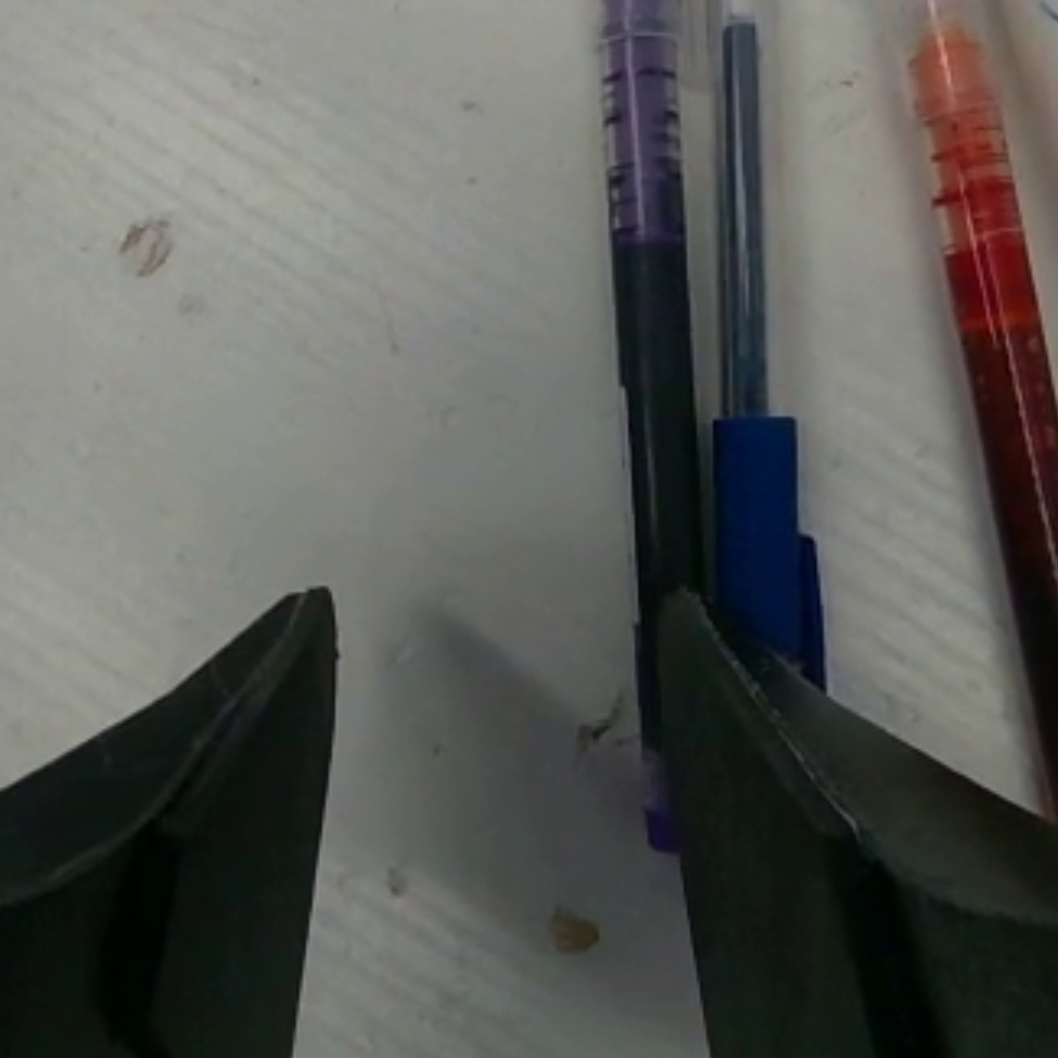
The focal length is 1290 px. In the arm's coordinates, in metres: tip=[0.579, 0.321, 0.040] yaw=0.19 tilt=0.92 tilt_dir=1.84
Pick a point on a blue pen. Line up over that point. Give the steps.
Blue pen: pixel (763, 581)
Where the gripper would land: (510, 547)
Error right in the image ≈ 0.032 m
Error up in the image ≈ -0.003 m
Image right, in the arm's axes = (cos(yaw), sin(yaw)) = (cos(0.19), sin(0.19)) = (0.982, 0.189)
Image up, in the arm's axes = (-sin(yaw), cos(yaw)) = (-0.189, 0.982)
Move = error right × image right + error up × image up = 0.032 × (0.982, 0.189) + (-0.003) × (-0.189, 0.982) = (0.032, 0.003) m
Target = tip + move = (0.579, 0.321) + (0.032, 0.003) = (0.611, 0.324) m
Distance to move = √(0.032² + 0.003²) = 0.032 m
Already lined up (within 0.02 m)? 0.032 ≥ 0.02, so no
